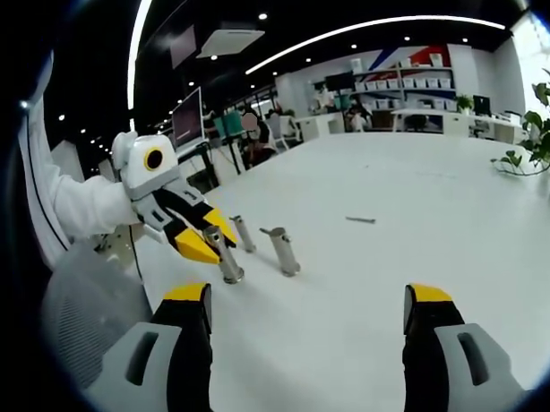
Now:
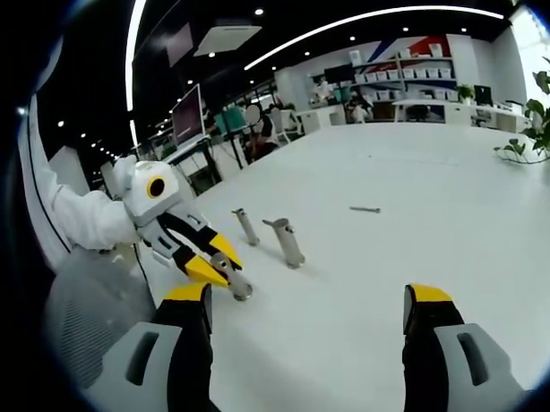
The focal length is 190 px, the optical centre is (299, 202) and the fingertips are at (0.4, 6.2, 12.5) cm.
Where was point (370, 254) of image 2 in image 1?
[365, 264]
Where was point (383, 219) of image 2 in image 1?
[379, 229]
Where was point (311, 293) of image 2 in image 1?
[306, 300]
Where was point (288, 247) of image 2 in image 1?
[284, 256]
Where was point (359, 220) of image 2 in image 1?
[355, 229]
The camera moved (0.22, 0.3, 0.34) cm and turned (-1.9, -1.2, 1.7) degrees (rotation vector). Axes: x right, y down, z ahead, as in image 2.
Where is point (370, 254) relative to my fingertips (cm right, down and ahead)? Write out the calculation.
Same point in image 1: (365, 264)
Lens distortion: small
With the camera's turn undone = (365, 264) rotated by (1.9, 1.2, -1.7) degrees = (371, 256)
Parallax in y = 256 - 254 = 2 px, too small to triangulate
Estimated depth ≈ 21.4 cm
Right of the camera ≈ 8.7 cm
Down from the camera ≈ 6.4 cm
From the fingertips = (right, down, depth) - fingertips = (8.7, 6.4, 21.4) - (0.4, 6.2, 12.5) = (8.3, 0.2, 8.9) cm
Between the fingers? no
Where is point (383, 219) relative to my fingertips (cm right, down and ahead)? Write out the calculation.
Same point in image 1: (379, 229)
Lens distortion: small
With the camera's turn undone = (379, 229) rotated by (1.9, 1.2, -1.7) degrees = (384, 220)
Parallax in x = 384 - 383 = 1 px, too small to triangulate
Estimated depth ≈ 26.2 cm
Right of the camera ≈ 12.6 cm
Down from the camera ≈ 2.6 cm
From the fingertips = (right, down, depth) - fingertips = (12.6, 2.6, 26.2) - (0.4, 6.2, 12.5) = (12.2, -3.6, 13.7) cm
Between the fingers? no
